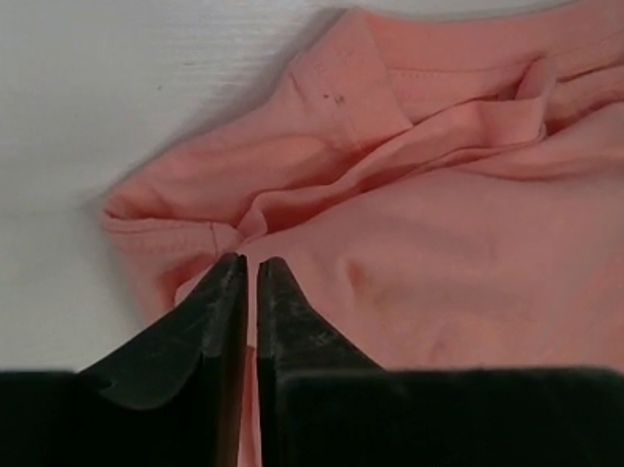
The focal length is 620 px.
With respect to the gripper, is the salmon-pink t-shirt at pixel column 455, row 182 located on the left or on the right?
right
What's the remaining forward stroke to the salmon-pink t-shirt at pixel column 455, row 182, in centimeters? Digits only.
5.2
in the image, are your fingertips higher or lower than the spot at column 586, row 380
higher
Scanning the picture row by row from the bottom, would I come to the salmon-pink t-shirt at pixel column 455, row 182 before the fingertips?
no
